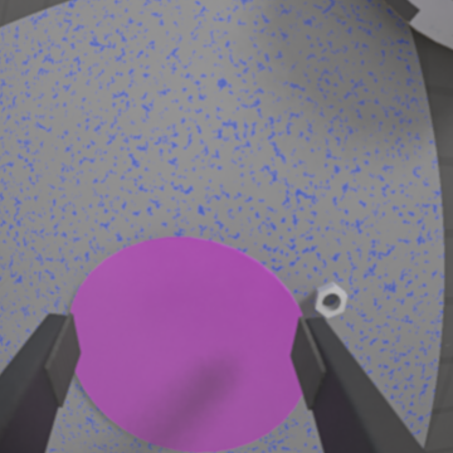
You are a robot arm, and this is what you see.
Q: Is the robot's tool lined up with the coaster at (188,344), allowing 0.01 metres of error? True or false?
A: False
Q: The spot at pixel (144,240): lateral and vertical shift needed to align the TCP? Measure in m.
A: 0.014 metres to the left, then 0.011 metres up
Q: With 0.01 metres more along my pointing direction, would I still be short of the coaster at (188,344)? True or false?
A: True
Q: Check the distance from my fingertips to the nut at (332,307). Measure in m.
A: 0.051 metres
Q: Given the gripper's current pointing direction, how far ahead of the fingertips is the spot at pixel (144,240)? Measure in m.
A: 0.037 metres
